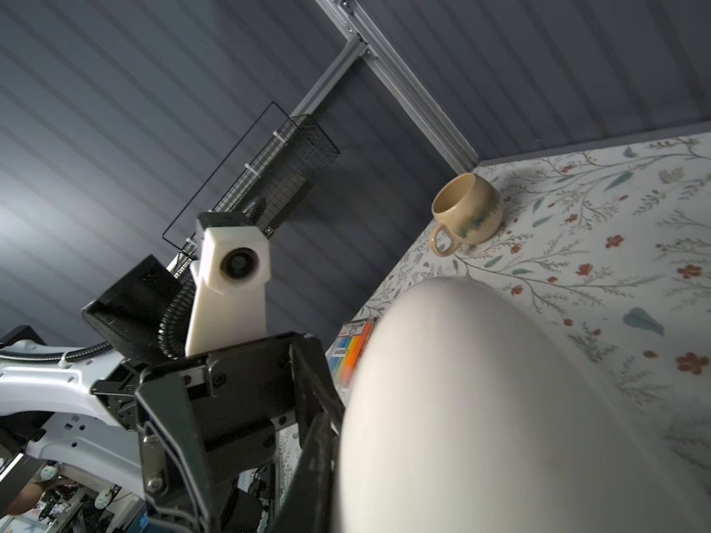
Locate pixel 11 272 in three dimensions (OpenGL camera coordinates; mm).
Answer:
(-710, -12, -593)

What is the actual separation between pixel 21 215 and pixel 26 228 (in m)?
0.025

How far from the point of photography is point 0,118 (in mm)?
539

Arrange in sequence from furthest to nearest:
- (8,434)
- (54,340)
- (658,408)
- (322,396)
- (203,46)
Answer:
(54,340)
(203,46)
(8,434)
(658,408)
(322,396)

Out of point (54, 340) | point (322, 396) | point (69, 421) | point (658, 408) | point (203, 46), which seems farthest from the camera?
point (54, 340)

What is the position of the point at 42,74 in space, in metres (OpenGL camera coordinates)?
(-0.594, 0.341, -0.539)

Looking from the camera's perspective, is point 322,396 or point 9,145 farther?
point 9,145

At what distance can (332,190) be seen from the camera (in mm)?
711

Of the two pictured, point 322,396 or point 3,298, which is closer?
point 322,396

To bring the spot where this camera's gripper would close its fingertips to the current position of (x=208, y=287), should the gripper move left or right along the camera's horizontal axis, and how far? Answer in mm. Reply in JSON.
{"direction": "left", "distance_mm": 78}

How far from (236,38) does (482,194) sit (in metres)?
0.572

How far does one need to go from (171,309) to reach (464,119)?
0.692m

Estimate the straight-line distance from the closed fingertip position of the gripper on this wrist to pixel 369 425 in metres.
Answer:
0.037

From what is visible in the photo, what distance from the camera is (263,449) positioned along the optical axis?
0.191 meters

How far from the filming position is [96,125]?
22.67 inches

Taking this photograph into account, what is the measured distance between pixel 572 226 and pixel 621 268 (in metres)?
0.091

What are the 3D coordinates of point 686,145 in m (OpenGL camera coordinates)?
(0.361, 0.124, -0.335)

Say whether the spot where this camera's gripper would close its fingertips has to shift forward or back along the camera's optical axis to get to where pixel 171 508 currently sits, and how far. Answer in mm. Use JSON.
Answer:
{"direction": "forward", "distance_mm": 43}

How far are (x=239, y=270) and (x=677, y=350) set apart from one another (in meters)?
0.327

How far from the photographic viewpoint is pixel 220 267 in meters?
0.164

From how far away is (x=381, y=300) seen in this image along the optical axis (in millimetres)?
655

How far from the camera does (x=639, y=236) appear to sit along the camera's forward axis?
12.34 inches

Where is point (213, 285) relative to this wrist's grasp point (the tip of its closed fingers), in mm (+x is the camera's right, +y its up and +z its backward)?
(-75, 38, -69)

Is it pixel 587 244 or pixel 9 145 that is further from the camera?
pixel 9 145

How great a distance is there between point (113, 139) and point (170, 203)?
0.154 meters

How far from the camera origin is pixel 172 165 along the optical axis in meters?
0.621

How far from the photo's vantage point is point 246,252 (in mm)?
169
